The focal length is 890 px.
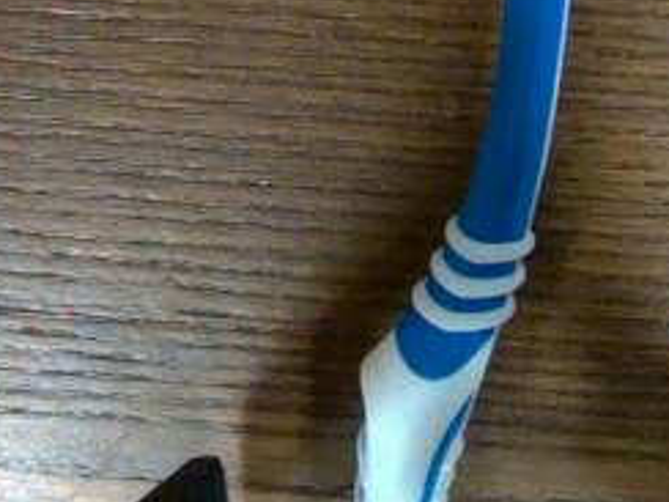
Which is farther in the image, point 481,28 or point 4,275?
point 4,275

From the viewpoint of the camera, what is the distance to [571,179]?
8.5cm

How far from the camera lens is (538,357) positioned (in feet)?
0.306

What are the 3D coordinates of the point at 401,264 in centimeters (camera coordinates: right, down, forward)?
(0.7, 0.1, 9.3)

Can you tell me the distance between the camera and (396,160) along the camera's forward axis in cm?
8.9

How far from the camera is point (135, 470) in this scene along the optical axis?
110 millimetres

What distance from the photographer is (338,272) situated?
9.5 centimetres

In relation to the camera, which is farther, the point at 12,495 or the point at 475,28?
the point at 12,495

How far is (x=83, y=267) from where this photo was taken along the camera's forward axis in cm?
10.1

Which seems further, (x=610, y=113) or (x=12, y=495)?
(x=12, y=495)

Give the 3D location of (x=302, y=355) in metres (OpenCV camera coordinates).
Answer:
(-0.003, 0.011, 0.099)

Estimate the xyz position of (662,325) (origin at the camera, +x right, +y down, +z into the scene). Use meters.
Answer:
(0.034, 0.008, 0.089)

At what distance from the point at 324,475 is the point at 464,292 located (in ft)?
0.104

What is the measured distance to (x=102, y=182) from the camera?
0.097 m

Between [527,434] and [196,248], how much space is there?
0.041 meters

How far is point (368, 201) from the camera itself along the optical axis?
0.091m

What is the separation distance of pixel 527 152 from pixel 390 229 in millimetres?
17

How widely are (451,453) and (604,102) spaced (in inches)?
1.55

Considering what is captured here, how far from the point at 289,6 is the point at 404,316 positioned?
0.032 meters

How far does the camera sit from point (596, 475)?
9.7 cm
